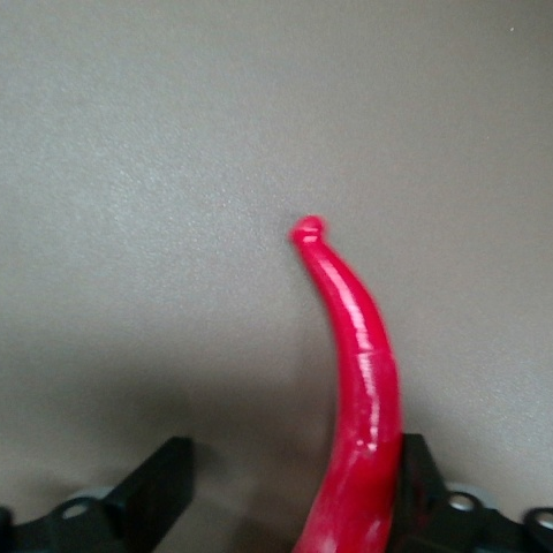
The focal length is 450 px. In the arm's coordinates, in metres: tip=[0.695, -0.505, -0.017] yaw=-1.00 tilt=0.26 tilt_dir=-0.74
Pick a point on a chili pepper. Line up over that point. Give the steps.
Chili pepper: at (348, 521)
Going straight down, the gripper lands at: (296, 450)
Offset right in the image ~ 0.010 m
Offset up in the image ~ -0.011 m
Image right, in the arm's axes = (cos(yaw), sin(yaw)) = (cos(-1.00), sin(-1.00)) = (0.540, -0.841)
Image up, in the arm's axes = (-sin(yaw), cos(yaw)) = (0.841, 0.540)
Move = offset right * image right + offset up * image up = 0.010 * (0.540, -0.841) + (-0.011) * (0.841, 0.540) = (-0.004, -0.014) m
New position = tip + move = (0.695, -0.505) + (-0.004, -0.014) = (0.691, -0.519) m
Length of the move = sqrt((-0.004)**2 + (-0.014)**2) = 0.015 m
Lined up before the move (within 0.02 m)? 0.015 < 0.02, so yes
